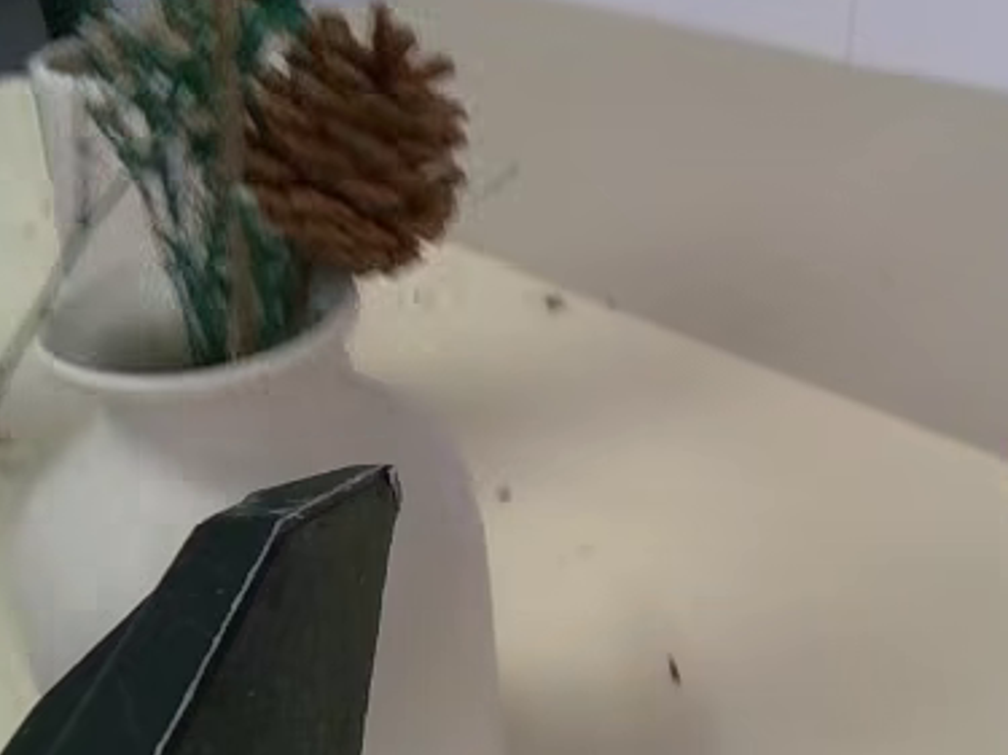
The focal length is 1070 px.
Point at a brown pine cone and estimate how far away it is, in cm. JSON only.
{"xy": [348, 143], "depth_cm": 15.6}
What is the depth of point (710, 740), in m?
0.272
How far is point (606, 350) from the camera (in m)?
0.442
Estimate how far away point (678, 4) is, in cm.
80.6
